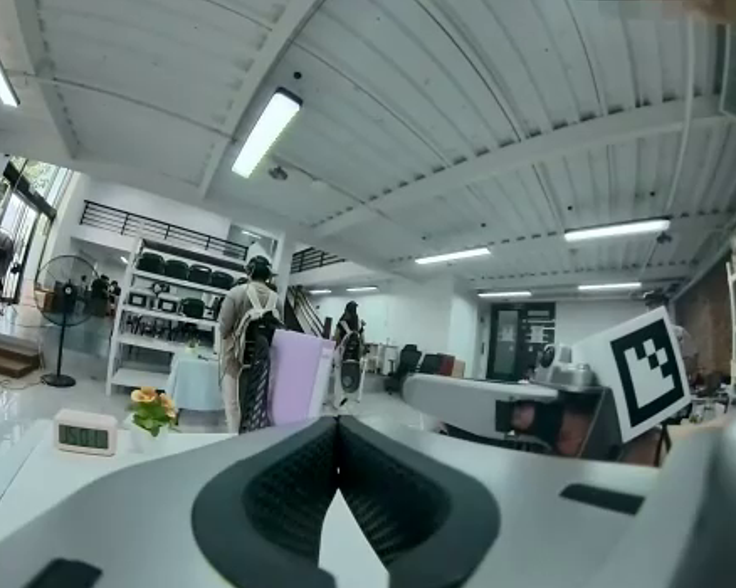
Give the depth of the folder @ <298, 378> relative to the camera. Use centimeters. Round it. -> 50
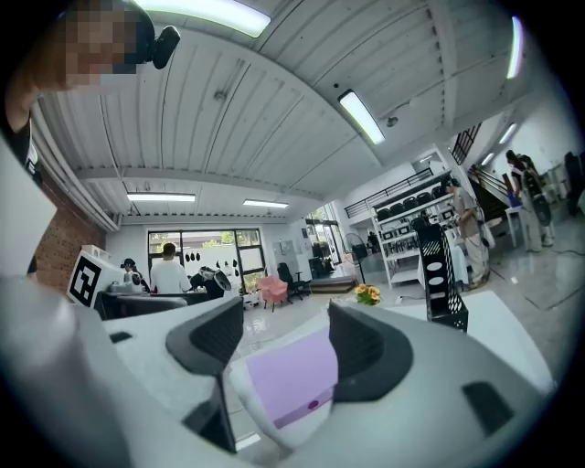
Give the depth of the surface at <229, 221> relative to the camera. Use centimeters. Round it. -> 405
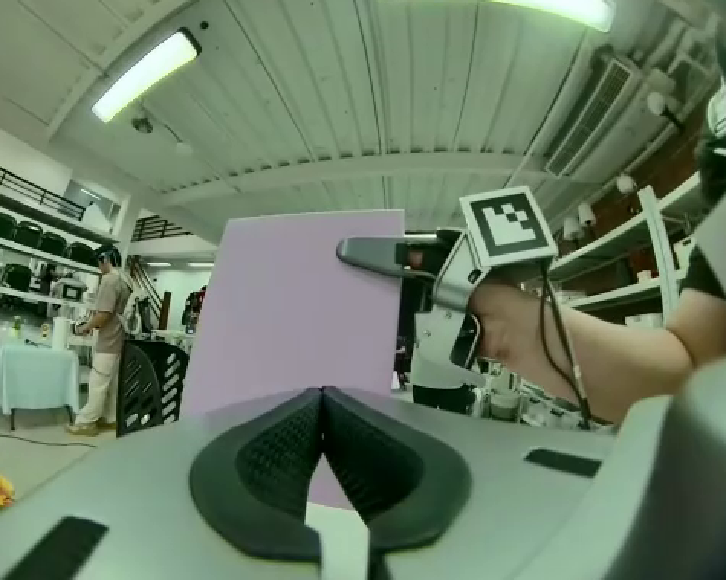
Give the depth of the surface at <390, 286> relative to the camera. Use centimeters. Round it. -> 22
